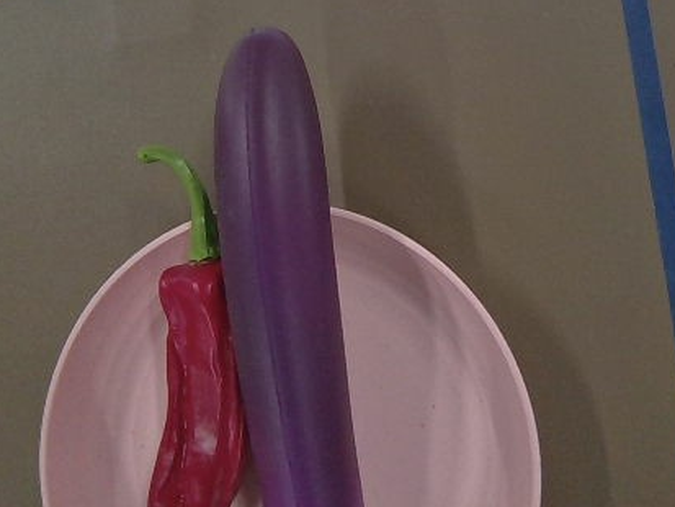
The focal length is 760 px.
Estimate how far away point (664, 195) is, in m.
0.310
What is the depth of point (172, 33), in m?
0.352
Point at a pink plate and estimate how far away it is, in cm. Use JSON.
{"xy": [447, 439], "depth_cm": 30.8}
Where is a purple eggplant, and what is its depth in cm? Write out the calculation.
Position in the image: (272, 185)
Edge pixels: (227, 290), (336, 278)
Span in the image = √((336 - 227)² + (290 - 278)²) = 110 px
Physical span ≈ 3.9 cm
Distance from the camera = focal length · physical span / span in the image = 760 · 3.9 / 110 = 26.9 cm
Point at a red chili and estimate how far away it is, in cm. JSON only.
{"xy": [200, 466], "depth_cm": 28.9}
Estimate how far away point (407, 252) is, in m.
0.299
